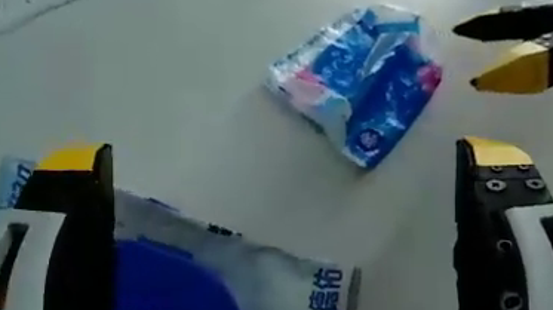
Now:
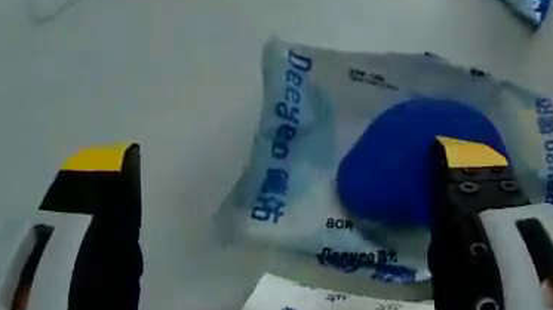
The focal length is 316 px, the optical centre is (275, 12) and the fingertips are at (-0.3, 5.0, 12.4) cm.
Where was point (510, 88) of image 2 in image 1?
[277, 254]
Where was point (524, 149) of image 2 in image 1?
out of view
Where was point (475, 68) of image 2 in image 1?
[217, 225]
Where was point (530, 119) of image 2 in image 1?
[299, 292]
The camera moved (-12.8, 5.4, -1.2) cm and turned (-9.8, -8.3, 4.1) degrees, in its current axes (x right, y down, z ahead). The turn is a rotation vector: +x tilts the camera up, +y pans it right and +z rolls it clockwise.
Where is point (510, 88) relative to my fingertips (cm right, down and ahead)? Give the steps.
Same point in image 1: (277, 254)
Lens distortion: too large to triangulate
Depth by eye: about 16.7 cm
Right of the camera: about 16.1 cm
Down from the camera: about 5.2 cm
Offset = (right, down, depth) - fingertips = (16.1, 5.2, 16.7) - (-0.3, 5.0, 12.4) = (16.4, 0.2, 4.3) cm
Would closing now pinch that exact spot? no
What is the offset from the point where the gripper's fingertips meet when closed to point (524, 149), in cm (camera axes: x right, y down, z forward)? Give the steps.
Same point in image 1: out of view, so can't triangulate
Depth by eye: about 14.1 cm
Right of the camera: about 16.0 cm
Down from the camera: about 8.7 cm
Offset = (right, down, depth) - fingertips = (16.0, 8.7, 14.1) - (-0.3, 5.0, 12.4) = (16.3, 3.7, 1.7) cm
Would closing now pinch that exact spot? no
